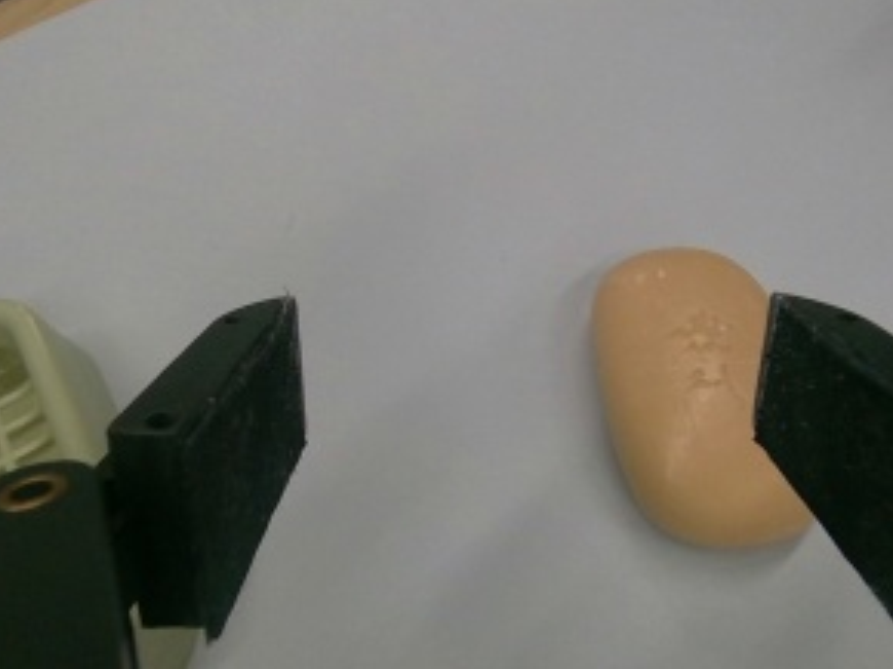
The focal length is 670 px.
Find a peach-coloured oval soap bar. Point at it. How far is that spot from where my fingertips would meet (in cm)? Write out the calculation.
Where the fingertips would meet: at (519, 343), depth: about 11.4 cm
Peach-coloured oval soap bar: at (682, 306), depth: about 19.4 cm
Ahead = object depth - fingertip depth = 19.4 - 11.4 = 8.0 cm
Right of the fingertips: about 5.4 cm
Down from the fingertips: about -0.5 cm
Distance = sqrt(ahead^2 + right^2 + down^2) = sqrt(8.0^2 + 5.4^2 + (-0.5)^2) = 9.7 cm
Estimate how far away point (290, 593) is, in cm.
18.0
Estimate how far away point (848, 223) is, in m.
0.23
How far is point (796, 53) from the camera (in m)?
0.28
